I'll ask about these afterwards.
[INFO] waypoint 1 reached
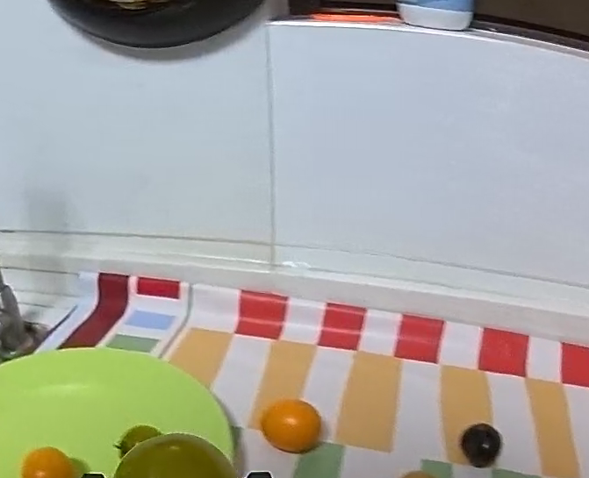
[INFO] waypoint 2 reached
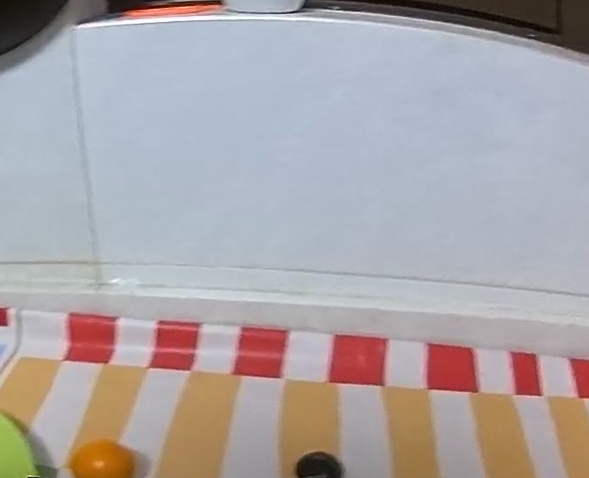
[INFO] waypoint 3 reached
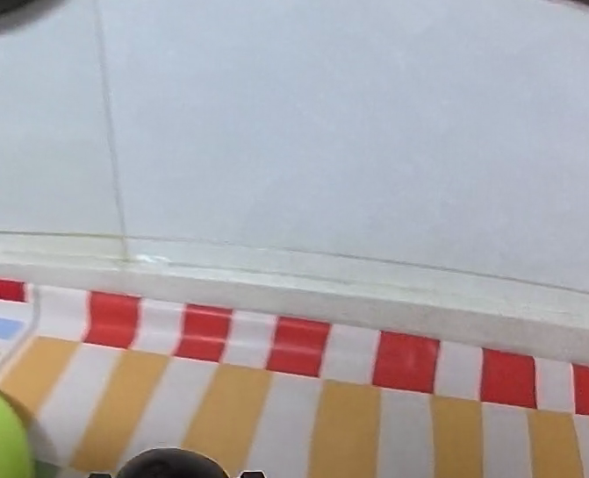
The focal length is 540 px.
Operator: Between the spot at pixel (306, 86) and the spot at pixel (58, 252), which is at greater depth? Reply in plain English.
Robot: The spot at pixel (58, 252), it's more distant.
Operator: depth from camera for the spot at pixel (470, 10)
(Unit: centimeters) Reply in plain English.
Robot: Looks like 28.4 cm.
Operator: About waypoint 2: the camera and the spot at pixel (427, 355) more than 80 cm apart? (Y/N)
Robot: N
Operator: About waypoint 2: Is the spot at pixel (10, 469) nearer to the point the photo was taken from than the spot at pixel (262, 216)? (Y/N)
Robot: Y
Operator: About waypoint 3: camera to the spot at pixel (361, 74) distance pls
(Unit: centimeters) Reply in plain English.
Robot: The camera is 31.0 cm from the spot at pixel (361, 74).
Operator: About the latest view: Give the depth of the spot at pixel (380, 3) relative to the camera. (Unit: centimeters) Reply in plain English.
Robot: Approximately 28.9 cm.
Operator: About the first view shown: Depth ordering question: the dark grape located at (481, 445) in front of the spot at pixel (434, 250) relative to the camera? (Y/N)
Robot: Y
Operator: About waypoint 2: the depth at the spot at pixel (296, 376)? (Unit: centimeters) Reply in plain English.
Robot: That's 38.8 cm.
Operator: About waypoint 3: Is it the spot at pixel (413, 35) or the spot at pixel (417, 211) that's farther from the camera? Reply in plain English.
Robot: I think the spot at pixel (417, 211).
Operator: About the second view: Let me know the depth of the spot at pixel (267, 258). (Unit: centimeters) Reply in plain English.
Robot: I'd estimate 40.7 cm.
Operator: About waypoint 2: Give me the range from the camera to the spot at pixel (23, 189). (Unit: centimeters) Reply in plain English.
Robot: That's 37.9 cm.
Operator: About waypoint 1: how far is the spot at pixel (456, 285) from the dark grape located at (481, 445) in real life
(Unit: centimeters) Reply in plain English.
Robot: Somewhere around 16.2 cm.
